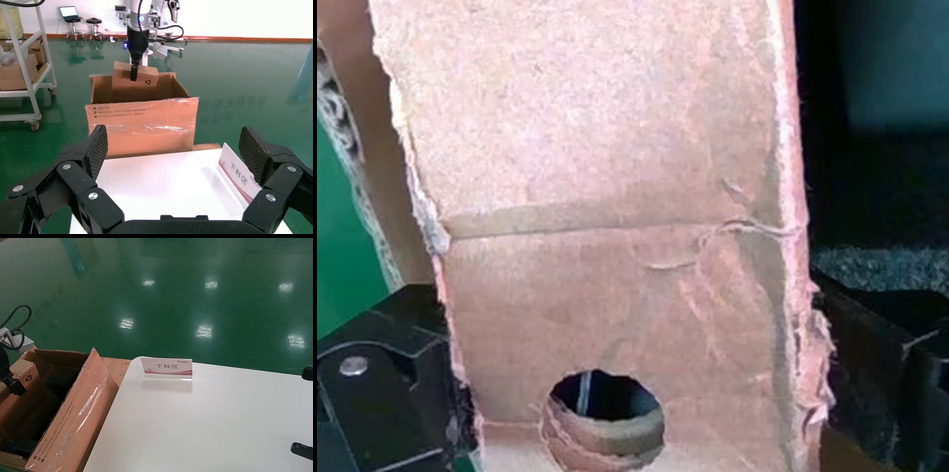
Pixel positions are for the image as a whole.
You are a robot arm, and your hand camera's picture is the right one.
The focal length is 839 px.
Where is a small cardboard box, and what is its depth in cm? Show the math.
Position in the image: (584, 40)
Endpoints: (413, 200), (802, 163)
Apparent size = √((802 - 413)² + (200 - 163)²) = 391 px
True size ≈ 5.6 cm
Distance = focal length × true size / apparent size = 839 × 5.6 / 391 = 12.0 cm
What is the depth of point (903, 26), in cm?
35.3
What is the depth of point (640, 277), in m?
0.122
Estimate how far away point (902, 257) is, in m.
0.295
